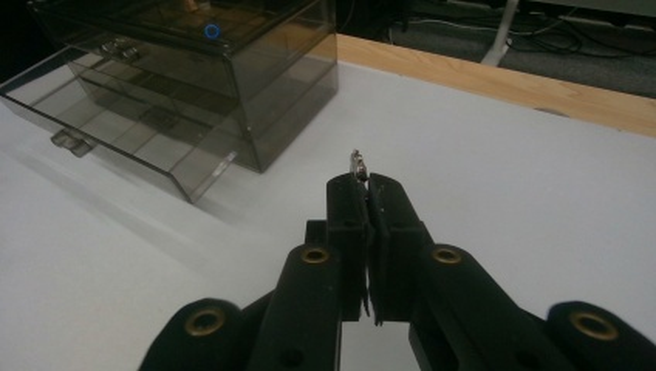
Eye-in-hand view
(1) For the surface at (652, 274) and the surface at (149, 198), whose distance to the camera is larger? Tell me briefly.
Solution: Looks like the surface at (149, 198).
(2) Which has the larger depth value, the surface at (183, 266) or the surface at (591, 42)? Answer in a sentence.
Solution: That's the surface at (591, 42).
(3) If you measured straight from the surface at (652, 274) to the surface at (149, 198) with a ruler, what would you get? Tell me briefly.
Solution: roughly 35 cm
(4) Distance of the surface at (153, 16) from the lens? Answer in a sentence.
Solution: The depth is 31 cm.
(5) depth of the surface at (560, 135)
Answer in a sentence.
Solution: The camera is 29 cm from the surface at (560, 135).
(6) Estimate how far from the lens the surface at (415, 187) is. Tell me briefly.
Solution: Approximately 26 cm.
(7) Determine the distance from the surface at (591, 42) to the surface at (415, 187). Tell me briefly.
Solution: About 180 cm.
